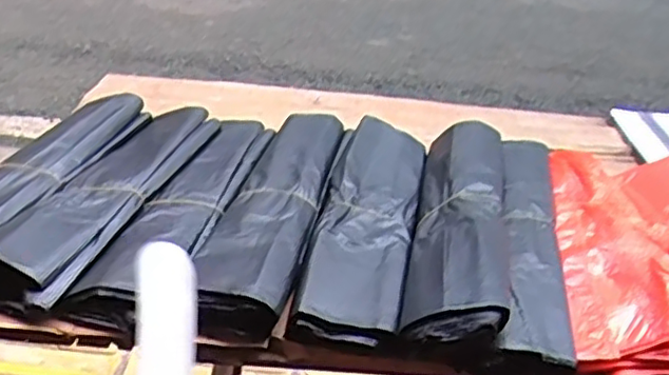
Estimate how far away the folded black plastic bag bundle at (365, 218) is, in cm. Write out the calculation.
Opposite edges: (387, 123), (337, 341)
Actual span: about 21.6 cm
Span in pixels = sqrt((387 - 337)^2 + (341 - 123)^2) = 224 px
Focal length: about 690 px
Depth = focal length * actual span / span in pixels = 690 * 21.6 / 224 = 66.5 cm
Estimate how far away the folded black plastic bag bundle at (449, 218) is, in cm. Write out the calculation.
Opposite edges: (465, 121), (450, 342)
Actual span: about 20.9 cm
Span in pixels = sqrt((465 - 450)^2 + (342 - 121)^2) = 222 px
Depth = focal length * actual span / span in pixels = 690 * 20.9 / 222 = 65.0 cm
